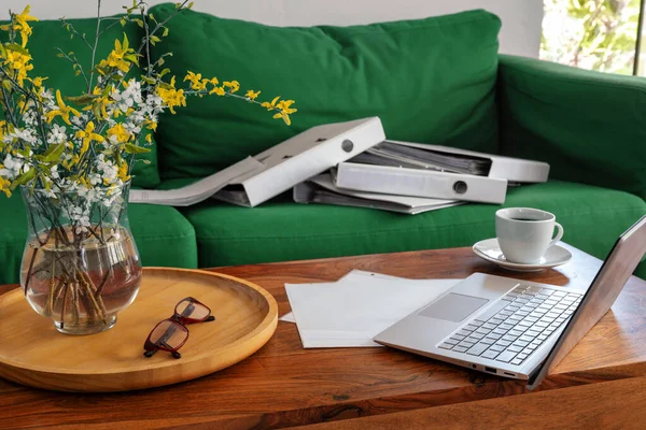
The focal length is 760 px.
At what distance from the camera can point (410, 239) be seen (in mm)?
1646

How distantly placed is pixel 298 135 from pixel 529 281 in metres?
0.94

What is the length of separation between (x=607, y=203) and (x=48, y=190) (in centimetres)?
135

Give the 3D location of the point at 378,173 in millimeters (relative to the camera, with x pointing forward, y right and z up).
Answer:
(1713, 124, 93)

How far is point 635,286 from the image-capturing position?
111cm

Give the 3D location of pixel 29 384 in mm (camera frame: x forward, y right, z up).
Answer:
(796, -305, -177)

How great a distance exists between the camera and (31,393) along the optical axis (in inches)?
31.1

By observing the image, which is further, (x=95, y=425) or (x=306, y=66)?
(x=306, y=66)

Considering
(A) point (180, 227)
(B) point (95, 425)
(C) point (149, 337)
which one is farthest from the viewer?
(A) point (180, 227)

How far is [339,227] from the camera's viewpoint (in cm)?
162

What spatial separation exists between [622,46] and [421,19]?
5.02 feet

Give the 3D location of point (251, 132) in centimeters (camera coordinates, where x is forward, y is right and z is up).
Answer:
(200, -19, 22)

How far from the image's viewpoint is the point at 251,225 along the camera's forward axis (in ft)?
5.22

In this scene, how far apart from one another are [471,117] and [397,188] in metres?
0.57

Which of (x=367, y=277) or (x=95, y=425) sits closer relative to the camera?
(x=95, y=425)

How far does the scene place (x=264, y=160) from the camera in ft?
6.06

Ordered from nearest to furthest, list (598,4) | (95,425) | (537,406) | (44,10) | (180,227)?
(95,425)
(537,406)
(180,227)
(44,10)
(598,4)

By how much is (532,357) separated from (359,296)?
295 mm

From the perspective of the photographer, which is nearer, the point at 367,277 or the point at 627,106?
the point at 367,277

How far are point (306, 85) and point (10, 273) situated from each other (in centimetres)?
91

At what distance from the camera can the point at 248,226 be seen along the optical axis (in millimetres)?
1587

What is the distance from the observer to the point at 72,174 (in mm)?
821

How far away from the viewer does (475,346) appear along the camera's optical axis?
87 cm
